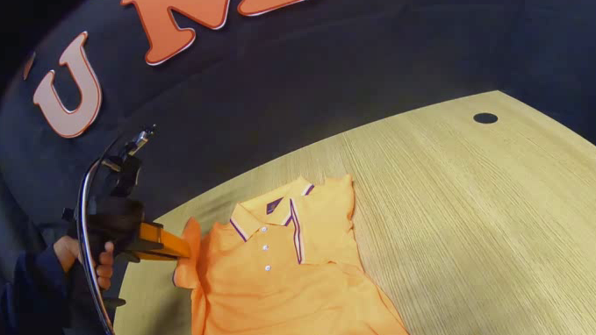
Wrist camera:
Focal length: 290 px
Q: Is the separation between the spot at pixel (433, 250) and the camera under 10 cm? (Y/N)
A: N
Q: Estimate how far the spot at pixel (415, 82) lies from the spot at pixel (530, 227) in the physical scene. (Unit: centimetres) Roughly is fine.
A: 45 cm
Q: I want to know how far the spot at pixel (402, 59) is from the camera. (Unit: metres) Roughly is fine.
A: 0.54 m
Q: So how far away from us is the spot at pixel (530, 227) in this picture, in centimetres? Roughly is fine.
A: 24 cm
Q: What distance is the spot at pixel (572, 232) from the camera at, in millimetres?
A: 204 mm
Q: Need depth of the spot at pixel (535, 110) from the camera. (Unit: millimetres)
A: 444 mm
